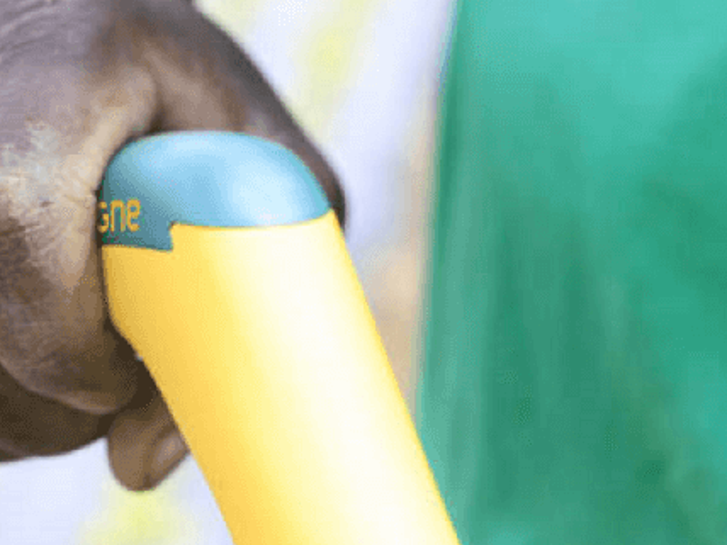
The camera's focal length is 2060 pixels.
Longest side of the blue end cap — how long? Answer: 39 mm
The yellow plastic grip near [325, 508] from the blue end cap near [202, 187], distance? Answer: 63 mm
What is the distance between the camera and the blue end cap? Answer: 366 mm
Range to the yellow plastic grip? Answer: 350 mm
